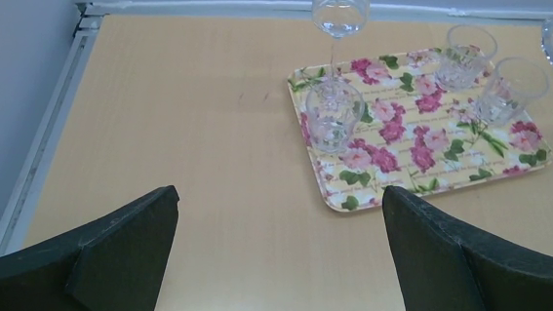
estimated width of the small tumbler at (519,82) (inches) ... 2.4
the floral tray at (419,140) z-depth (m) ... 0.479
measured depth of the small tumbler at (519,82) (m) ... 0.461
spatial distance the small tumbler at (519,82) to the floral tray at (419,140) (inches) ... 5.4
